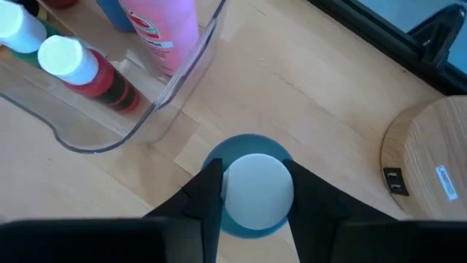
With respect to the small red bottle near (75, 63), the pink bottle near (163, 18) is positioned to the right in the frame.
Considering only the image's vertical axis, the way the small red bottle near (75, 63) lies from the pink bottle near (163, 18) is down.
